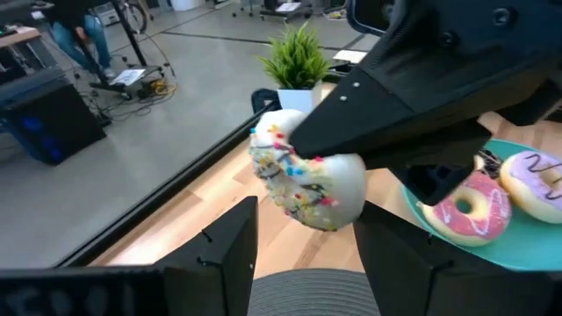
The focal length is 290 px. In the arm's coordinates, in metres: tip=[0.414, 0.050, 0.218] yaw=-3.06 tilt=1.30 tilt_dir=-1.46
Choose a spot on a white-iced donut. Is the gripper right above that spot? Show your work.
White-iced donut: at (306, 180)
Spot straight below the gripper: (309, 210)
Offset right in the image ≈ -0.001 m
Offset up in the image ≈ -0.005 m (measured in the arm's xy plane; from this camera angle, the point appears above the landing spot)
Image right, in the arm's axes = (cos(yaw), sin(yaw)) = (cos(-3.06), sin(-3.06)) = (-0.997, -0.082)
Image up, in the arm's axes = (-sin(yaw), cos(yaw)) = (0.082, -0.997)
Move = offset right × image right + offset up × image up = -0.001 × (-0.997, -0.082) + (-0.005) × (0.082, -0.997) = (0.001, 0.005) m
Target = tip + move = (0.414, 0.050) + (0.001, 0.005) = (0.415, 0.055) m
Distance to move = √(0.001² + 0.005²) = 0.005 m
Lined up (within 0.02 m)? 0.005 < 0.02, so yes
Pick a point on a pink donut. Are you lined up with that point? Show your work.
Pink donut: at (471, 206)
Spot straight below the gripper: (309, 210)
Offset right in the image ≈ 0.177 m
Offset up in the image ≈ 0.140 m
Image right, in the arm's axes = (cos(yaw), sin(yaw)) = (cos(-3.06), sin(-3.06)) = (-0.997, -0.082)
Image up, in the arm's axes = (-sin(yaw), cos(yaw)) = (0.082, -0.997)
Move = offset right × image right + offset up × image up = 0.177 × (-0.997, -0.082) + 0.140 × (0.082, -0.997) = (-0.165, -0.154) m
Target = tip + move = (0.414, 0.050) + (-0.165, -0.154) = (0.249, -0.104) m
Distance to move = √((-0.165)² + (-0.154)²) = 0.226 m
Lined up (within 0.02 m)? 0.226 ≥ 0.02, so no
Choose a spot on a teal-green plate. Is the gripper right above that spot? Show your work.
Teal-green plate: at (527, 250)
Spot straight below the gripper: (309, 210)
Offset right in the image ≈ 0.218 m
Offset up in the image ≈ 0.101 m (measured in the arm's xy plane; from this camera angle, the point appears below the landing spot)
Image right, in the arm's axes = (cos(yaw), sin(yaw)) = (cos(-3.06), sin(-3.06)) = (-0.997, -0.082)
Image up, in the arm's axes = (-sin(yaw), cos(yaw)) = (0.082, -0.997)
Move = offset right × image right + offset up × image up = 0.218 × (-0.997, -0.082) + 0.101 × (0.082, -0.997) = (-0.209, -0.119) m
Target = tip + move = (0.414, 0.050) + (-0.209, -0.119) = (0.205, -0.069) m
Distance to move = √((-0.209)² + (-0.119)²) = 0.241 m
Lined up (within 0.02 m)? 0.241 ≥ 0.02, so no
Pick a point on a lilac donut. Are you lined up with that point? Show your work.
Lilac donut: at (537, 183)
Spot straight below the gripper: (309, 210)
Offset right in the image ≈ 0.244 m
Offset up in the image ≈ 0.151 m
Image right, in the arm's axes = (cos(yaw), sin(yaw)) = (cos(-3.06), sin(-3.06)) = (-0.997, -0.082)
Image up, in the arm's axes = (-sin(yaw), cos(yaw)) = (0.082, -0.997)
Move = offset right × image right + offset up × image up = 0.244 × (-0.997, -0.082) + 0.151 × (0.082, -0.997) = (-0.231, -0.171) m
Target = tip + move = (0.414, 0.050) + (-0.231, -0.171) = (0.183, -0.121) m
Distance to move = √((-0.231)² + (-0.171)²) = 0.287 m
Lined up (within 0.02 m)? 0.287 ≥ 0.02, so no
